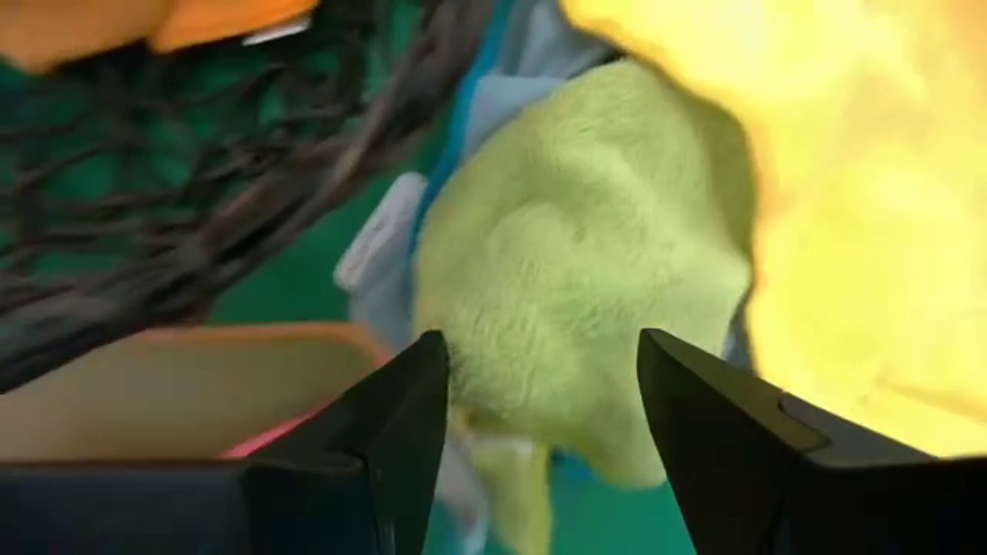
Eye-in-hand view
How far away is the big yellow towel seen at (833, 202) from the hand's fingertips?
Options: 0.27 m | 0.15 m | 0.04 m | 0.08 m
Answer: 0.15 m
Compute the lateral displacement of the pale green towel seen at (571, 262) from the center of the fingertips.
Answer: 0.01 m to the right
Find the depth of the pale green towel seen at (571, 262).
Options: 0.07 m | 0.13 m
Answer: 0.13 m
